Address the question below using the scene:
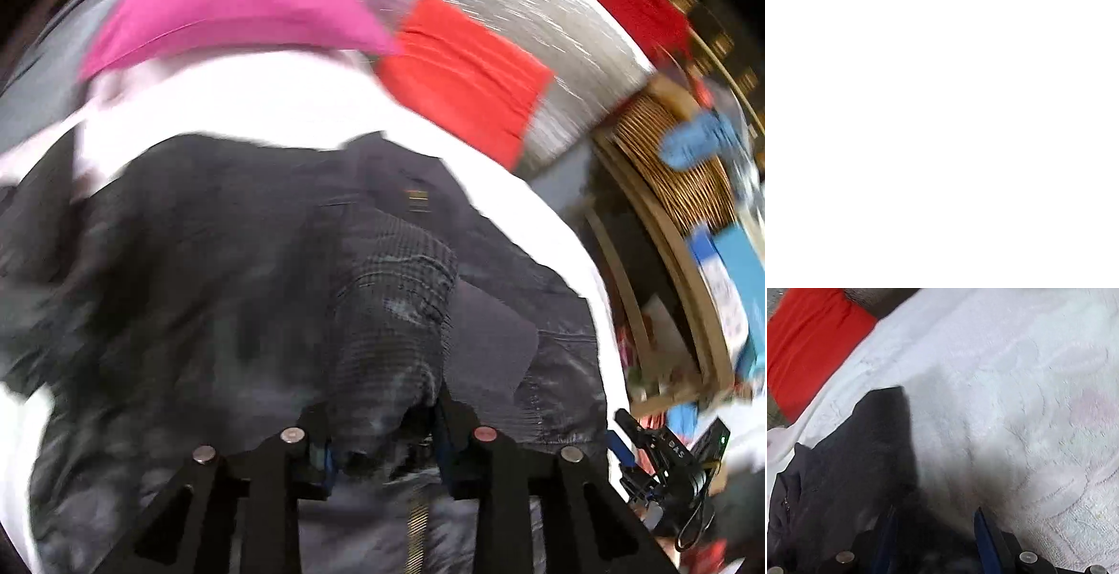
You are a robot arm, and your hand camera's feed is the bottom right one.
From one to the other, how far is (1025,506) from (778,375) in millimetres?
764

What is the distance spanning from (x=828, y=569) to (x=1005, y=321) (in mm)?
293

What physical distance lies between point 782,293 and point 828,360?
1.186ft

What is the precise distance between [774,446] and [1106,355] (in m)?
0.695

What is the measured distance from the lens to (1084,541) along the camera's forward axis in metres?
0.123

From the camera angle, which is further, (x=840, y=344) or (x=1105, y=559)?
(x=840, y=344)

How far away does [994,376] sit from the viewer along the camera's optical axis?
0.236 m

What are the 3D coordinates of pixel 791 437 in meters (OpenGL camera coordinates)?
(-0.380, -0.012, -0.521)

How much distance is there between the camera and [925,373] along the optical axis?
30.5 centimetres

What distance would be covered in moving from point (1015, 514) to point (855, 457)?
176 millimetres

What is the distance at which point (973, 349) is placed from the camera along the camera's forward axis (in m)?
0.273

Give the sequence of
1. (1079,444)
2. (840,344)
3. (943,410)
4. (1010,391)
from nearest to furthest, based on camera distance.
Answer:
(1079,444) → (1010,391) → (943,410) → (840,344)

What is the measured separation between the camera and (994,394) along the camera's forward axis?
0.744ft

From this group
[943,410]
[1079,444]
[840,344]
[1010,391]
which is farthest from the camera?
[840,344]

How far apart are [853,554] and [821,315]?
699mm

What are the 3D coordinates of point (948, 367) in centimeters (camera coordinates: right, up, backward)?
(0.7, 7.7, -28.5)

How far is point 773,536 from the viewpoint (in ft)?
1.040

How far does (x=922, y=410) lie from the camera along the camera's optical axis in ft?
0.902

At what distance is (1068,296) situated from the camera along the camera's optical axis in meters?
0.228

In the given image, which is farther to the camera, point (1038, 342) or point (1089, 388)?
point (1038, 342)

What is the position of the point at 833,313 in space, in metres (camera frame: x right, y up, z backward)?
(-0.301, 0.338, -0.573)

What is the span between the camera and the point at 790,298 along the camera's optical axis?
571mm
